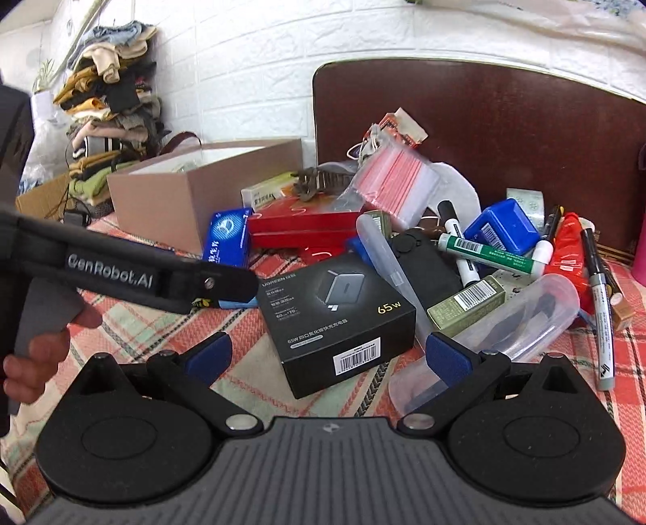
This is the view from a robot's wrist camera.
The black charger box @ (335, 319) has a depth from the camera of 0.207 m.
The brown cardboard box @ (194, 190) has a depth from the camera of 0.342 m.
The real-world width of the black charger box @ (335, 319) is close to 0.099 m.
